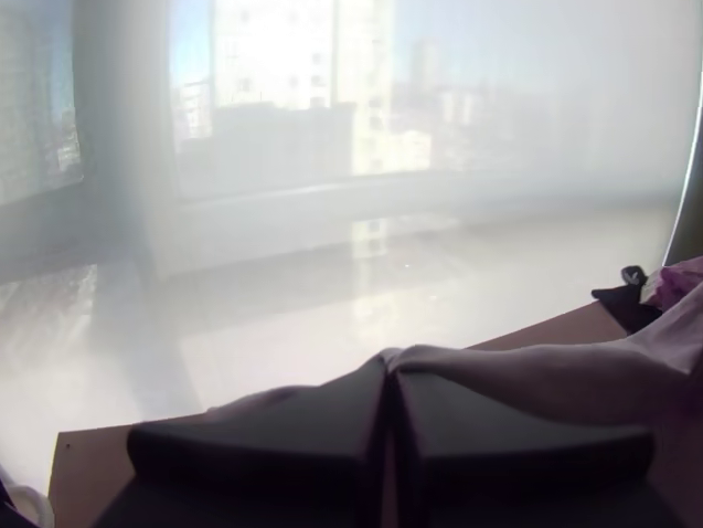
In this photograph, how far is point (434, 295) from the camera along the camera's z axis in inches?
25.06

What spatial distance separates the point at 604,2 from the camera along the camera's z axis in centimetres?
47.7

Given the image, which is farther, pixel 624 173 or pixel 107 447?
pixel 624 173

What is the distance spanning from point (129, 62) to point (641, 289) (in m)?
0.89

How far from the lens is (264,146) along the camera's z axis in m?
0.46

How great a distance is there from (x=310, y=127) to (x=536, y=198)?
1.397 ft

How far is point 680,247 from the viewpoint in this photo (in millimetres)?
911

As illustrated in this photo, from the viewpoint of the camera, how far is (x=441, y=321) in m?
0.61

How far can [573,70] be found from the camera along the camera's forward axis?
53.2 cm

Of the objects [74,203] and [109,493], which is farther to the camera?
[74,203]

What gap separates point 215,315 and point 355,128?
1.066ft

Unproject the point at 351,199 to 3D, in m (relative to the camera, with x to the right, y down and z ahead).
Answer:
(-0.001, -0.089, 0.522)

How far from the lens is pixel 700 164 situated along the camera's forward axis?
0.77 meters

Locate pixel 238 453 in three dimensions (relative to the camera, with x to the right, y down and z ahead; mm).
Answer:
(-14, 22, 39)

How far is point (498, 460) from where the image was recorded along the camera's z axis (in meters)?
0.04

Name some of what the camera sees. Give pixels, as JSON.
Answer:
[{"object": "t-shirt", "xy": [593, 381]}]

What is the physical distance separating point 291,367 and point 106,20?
1.883 ft

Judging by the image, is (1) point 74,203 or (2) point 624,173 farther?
(2) point 624,173
